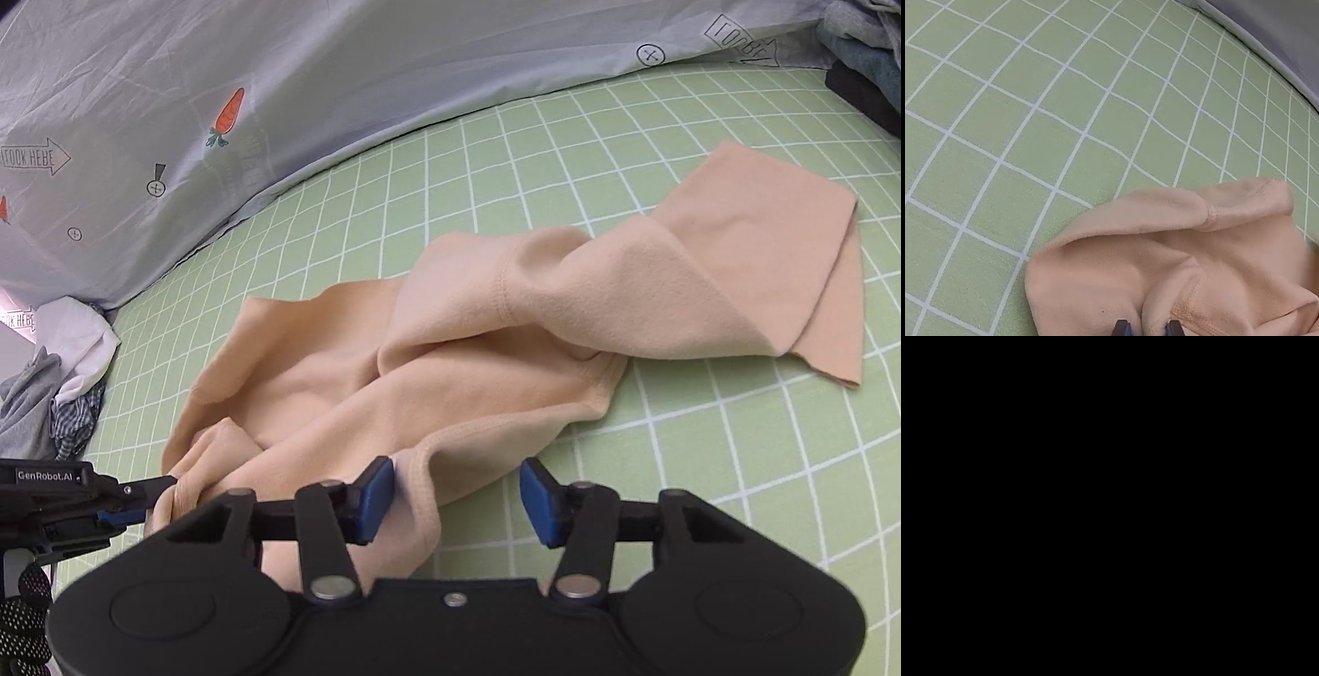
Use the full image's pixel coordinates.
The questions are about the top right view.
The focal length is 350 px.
> In terms of depth, which comes first from the camera: the green checked bed sheet at <960, 115> or the spot at <957, 274>? Tell me briefly.
The spot at <957, 274>.
> The spot at <1112, 173> to the green checked bed sheet at <960, 115>, how far? Tell me briefly.
Looks like 0.106 m.
> How far is the spot at <909, 61> to the spot at <1192, 212>? Tell me briefly.
Just about 0.210 m.
> need distance the spot at <1238, 120> to the spot at <1217, 100>
Tell me briefly.
Somewhere around 0.028 m.
> How far is the spot at <957, 274> to the spot at <1093, 327>? Tell me briefly.
I get 0.078 m.
> Depth check: which is nearer the camera, the spot at <1192, 212> or the spot at <1112, 173>? Tell me briefly.
Looks like the spot at <1192, 212>.
